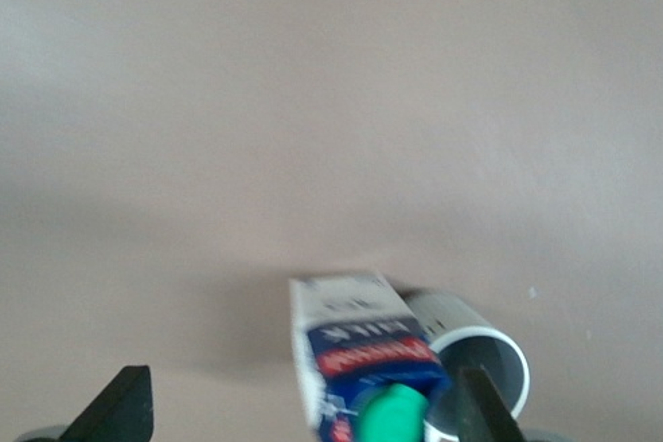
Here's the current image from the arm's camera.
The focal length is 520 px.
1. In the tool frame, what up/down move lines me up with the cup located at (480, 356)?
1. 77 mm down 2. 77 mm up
1. 77 mm down
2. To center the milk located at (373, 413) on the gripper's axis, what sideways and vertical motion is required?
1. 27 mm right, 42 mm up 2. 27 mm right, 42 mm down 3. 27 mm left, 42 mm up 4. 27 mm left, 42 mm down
2. 27 mm right, 42 mm down
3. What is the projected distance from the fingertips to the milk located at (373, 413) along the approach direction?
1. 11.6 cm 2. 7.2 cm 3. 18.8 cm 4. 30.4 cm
2. 7.2 cm
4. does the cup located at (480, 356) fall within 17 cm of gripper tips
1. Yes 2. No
2. No
